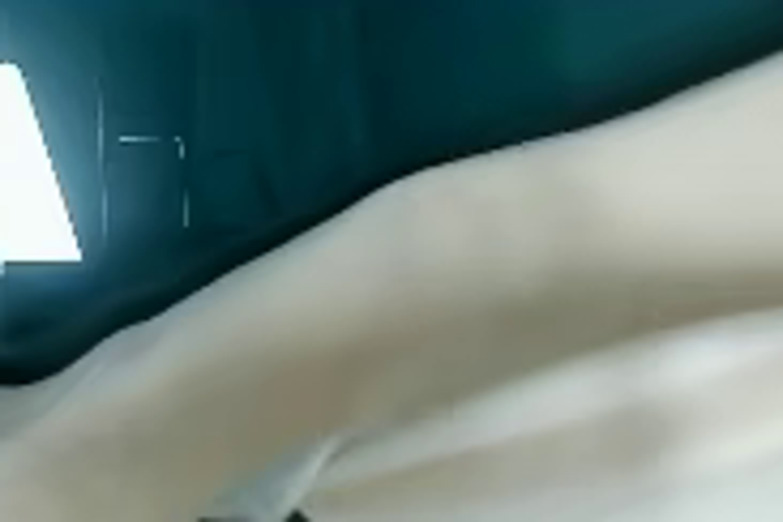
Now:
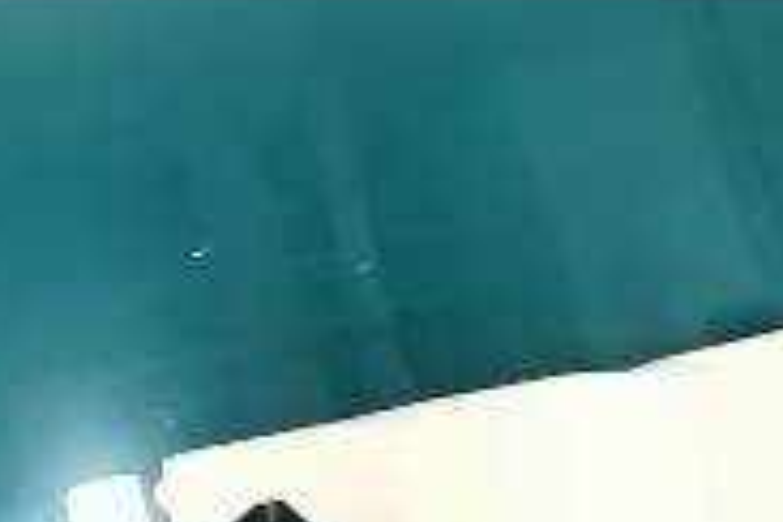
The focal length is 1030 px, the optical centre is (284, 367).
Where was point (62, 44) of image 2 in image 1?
out of view
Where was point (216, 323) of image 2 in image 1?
out of view
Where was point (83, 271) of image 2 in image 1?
out of view
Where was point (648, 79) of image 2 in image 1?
out of view
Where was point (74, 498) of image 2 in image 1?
out of view
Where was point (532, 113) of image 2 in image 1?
out of view
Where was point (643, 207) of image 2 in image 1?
out of view
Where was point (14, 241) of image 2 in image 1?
out of view
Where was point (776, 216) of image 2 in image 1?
out of view
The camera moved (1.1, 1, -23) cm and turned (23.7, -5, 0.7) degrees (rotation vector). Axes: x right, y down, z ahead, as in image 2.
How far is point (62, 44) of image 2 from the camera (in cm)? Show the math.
Match in image 1: out of view, so can't triangulate
Depth ≈ 49.8 cm
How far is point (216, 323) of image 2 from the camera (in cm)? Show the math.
Match in image 1: out of view, so can't triangulate
Depth ≈ 47.3 cm
